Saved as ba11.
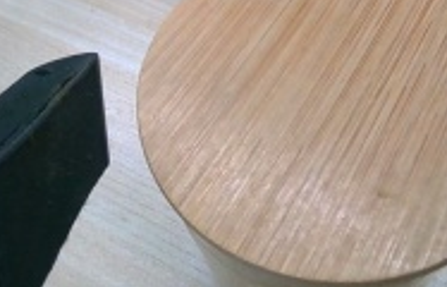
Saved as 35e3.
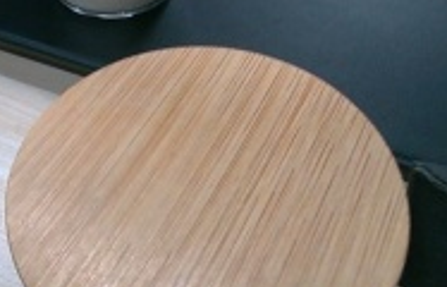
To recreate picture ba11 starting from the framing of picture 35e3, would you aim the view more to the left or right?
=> left
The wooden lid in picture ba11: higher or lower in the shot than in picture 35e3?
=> higher
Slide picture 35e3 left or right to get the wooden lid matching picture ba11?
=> right
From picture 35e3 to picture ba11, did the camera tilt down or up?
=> down
